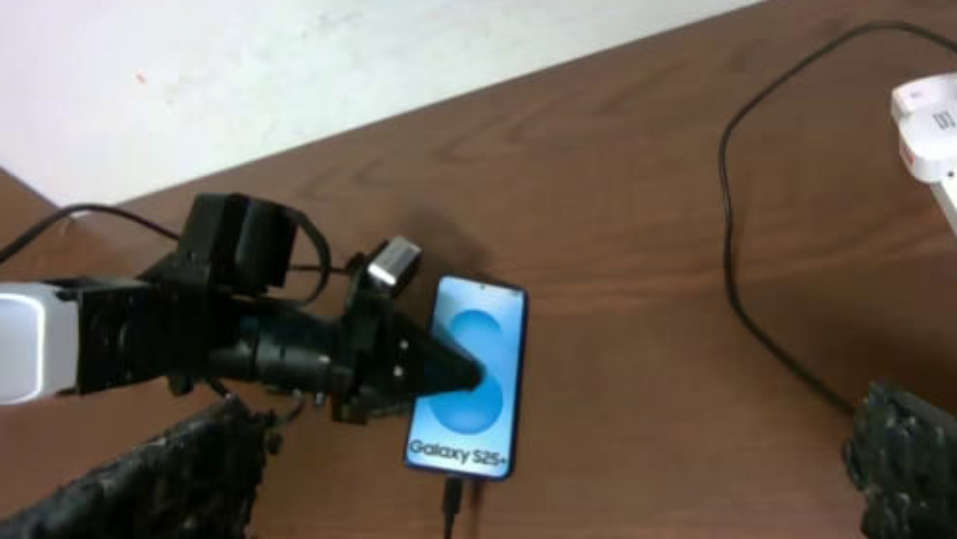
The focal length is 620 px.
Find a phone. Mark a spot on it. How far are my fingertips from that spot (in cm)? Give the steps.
Where the fingertips would meet: pixel (539, 456), depth ≈ 9.5 cm
Phone: pixel (463, 421), depth ≈ 45.5 cm
Ahead = object depth - fingertip depth = 45.5 - 9.5 = 36.0 cm
Right of the fingertips ≈ -5.6 cm
Down from the fingertips ≈ 10.7 cm
Distance = sqrt(ahead^2 + right^2 + down^2) = sqrt(36.0^2 + (-5.6)^2 + 10.7^2) = 38.0 cm
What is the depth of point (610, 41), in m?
0.697
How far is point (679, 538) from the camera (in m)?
0.371
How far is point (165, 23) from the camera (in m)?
0.701
